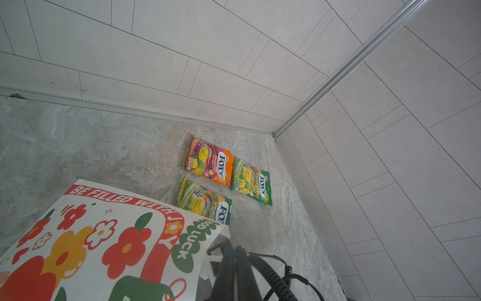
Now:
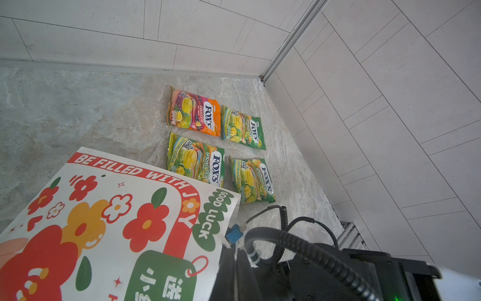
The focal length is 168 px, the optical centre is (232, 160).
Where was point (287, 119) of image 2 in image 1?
[295, 175]
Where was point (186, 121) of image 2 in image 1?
[200, 169]
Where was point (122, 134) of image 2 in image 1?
[140, 173]
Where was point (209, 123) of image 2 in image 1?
[221, 172]
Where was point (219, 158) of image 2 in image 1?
[226, 209]
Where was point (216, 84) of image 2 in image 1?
[232, 136]
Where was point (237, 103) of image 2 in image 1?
[248, 155]
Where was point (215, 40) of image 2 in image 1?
[237, 101]
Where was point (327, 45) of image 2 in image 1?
[336, 118]
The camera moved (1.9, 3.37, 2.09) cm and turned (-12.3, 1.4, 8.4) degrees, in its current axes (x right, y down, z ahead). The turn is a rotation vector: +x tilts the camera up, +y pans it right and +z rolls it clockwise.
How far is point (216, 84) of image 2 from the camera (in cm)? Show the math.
In image 1: (232, 136)
Lens distortion: small, but non-square pixels can throw off triangulation
Depth by eye ≈ 64.1 cm
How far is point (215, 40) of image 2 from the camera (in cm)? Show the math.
In image 1: (237, 101)
Lens distortion: small, but non-square pixels can throw off triangulation
Depth by eye ≈ 56.3 cm
